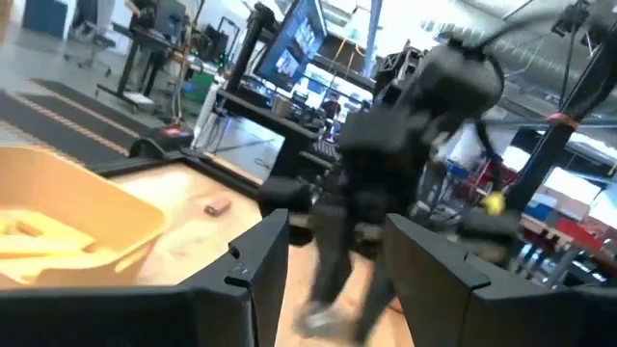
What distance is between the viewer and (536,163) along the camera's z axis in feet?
2.077

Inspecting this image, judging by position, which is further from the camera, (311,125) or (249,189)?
(311,125)

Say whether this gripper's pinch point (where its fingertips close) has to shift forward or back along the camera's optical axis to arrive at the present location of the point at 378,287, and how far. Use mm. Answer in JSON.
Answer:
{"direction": "forward", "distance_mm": 81}

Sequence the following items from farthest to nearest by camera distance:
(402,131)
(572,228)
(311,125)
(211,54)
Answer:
1. (211,54)
2. (572,228)
3. (311,125)
4. (402,131)

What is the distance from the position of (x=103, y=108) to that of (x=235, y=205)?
12.189ft

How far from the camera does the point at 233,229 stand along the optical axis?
56.5 centimetres

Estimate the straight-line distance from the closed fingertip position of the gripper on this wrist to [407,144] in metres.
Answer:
0.112

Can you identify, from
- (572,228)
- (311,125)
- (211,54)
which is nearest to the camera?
(311,125)

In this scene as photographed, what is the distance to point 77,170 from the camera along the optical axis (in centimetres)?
35.9

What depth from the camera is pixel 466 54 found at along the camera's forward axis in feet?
0.804

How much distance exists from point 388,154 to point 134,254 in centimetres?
25.3

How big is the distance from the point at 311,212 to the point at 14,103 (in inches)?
139.36

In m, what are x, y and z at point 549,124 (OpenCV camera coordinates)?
(0.482, -0.105, 0.626)

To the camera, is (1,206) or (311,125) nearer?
(1,206)

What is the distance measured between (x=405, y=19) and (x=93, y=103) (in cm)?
412.3

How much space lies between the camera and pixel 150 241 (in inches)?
12.31

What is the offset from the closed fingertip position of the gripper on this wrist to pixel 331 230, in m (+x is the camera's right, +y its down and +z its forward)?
(0.004, 0.019, 0.108)

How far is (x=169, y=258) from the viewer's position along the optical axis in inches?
16.22

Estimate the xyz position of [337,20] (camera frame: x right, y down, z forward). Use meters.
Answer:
(0.400, -2.334, 4.652)

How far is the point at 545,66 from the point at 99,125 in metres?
5.072

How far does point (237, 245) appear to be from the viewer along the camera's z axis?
77 millimetres

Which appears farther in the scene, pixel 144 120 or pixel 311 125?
pixel 144 120

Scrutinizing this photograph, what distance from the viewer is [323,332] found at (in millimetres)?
155

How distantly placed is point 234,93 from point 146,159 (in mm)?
769

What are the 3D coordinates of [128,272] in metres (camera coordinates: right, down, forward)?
(-0.181, 0.095, 0.307)

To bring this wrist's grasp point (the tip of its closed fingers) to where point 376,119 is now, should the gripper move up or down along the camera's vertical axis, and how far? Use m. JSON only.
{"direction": "up", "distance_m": 0.057}

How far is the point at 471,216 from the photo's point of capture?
0.644ft
